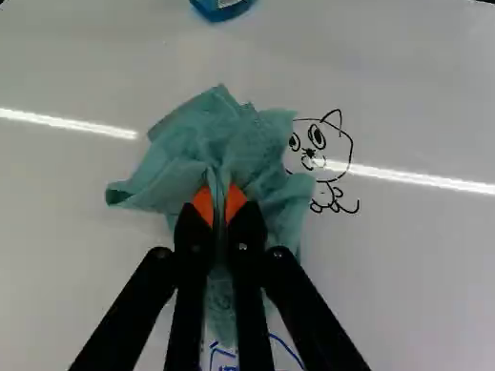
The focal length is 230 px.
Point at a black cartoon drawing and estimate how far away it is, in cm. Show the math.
Position in the image: (319, 150)
Opposite edges: (315, 118), (324, 209)
Size in pixels = sqrt((324 - 315)**2 + (209 - 118)**2) = 91 px
Actual size ~ 10.0 cm
Distance from the camera = focal length * actual size / size in pixels = 230 * 10.0 / 91 = 25.3 cm
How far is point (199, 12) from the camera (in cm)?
31.6
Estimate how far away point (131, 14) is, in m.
0.316
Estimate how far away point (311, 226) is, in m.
0.215
